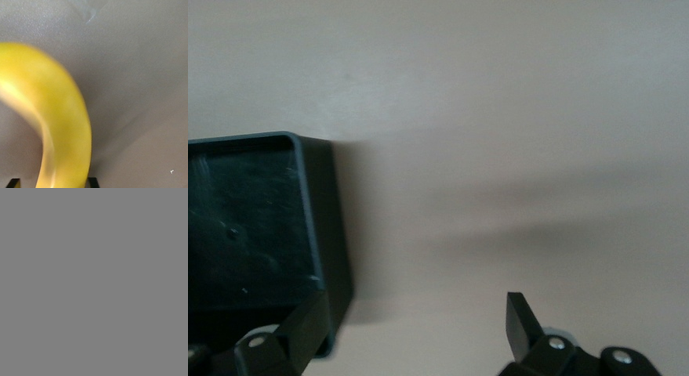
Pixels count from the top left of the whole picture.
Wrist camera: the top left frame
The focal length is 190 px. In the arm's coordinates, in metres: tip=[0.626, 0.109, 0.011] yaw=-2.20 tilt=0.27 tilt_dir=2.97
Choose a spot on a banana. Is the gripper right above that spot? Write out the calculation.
Banana: pixel (56, 142)
Going straight down, the gripper lands at: (54, 187)
Error right in the picture ≈ 0.002 m
Error up in the picture ≈ 0.056 m
Picture right, in the arm's axes = (cos(yaw), sin(yaw)) = (cos(-2.20), sin(-2.20)) = (-0.589, -0.808)
Picture up, in the arm's axes = (-sin(yaw), cos(yaw)) = (0.808, -0.589)
Move = error right * picture right + error up * picture up = 0.002 * (-0.589, -0.808) + 0.056 * (0.808, -0.589) = (0.044, -0.035) m
New position = tip + move = (0.626, 0.109) + (0.044, -0.035) = (0.670, 0.074) m
Distance to move = sqrt(0.044^2 + (-0.035)^2) = 0.056 m
Lined up (within 0.02 m)? 0.056 >= 0.02, so no
